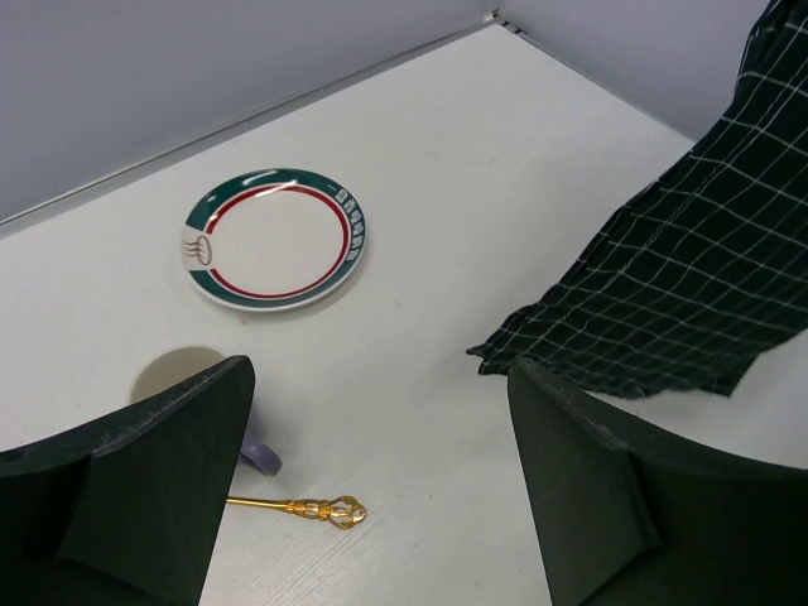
Suppose a robot must pull the dark green checked cloth near (x=688, y=284), not push it, so it lines up with the image centre. Which side of the dark green checked cloth near (x=688, y=284) should the gripper hold, left or right?
left
Which edge of the photo, right or left, is the dark green checked cloth near (x=688, y=284) nearer to?
right
